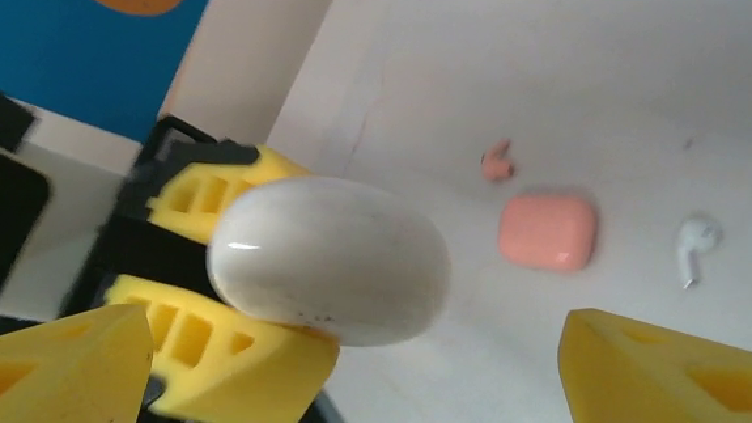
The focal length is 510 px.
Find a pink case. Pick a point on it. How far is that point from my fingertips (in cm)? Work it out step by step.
Where the fingertips would meet: pixel (355, 332), depth ≈ 9.4 cm
Pink case: pixel (547, 229), depth ≈ 30.2 cm
Forward = object depth - fingertip depth = 30.2 - 9.4 = 20.8 cm
Right of the fingertips ≈ 11.7 cm
Down from the fingertips ≈ 1.5 cm
Total distance = sqrt(forward^2 + right^2 + down^2) = sqrt(20.8^2 + 11.7^2 + 1.5^2) = 23.9 cm
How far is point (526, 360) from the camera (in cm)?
30.5
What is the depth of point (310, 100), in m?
0.634
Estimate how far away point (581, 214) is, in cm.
29.5
